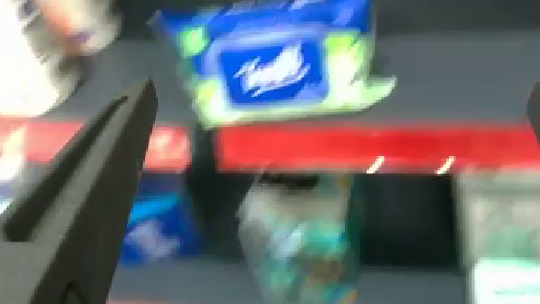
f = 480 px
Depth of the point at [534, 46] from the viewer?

0.467 m

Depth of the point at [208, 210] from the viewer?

0.904 m

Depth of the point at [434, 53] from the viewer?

0.484 m

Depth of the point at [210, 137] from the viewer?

0.479 m

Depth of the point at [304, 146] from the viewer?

0.449 m

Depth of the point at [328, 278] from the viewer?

0.688 m

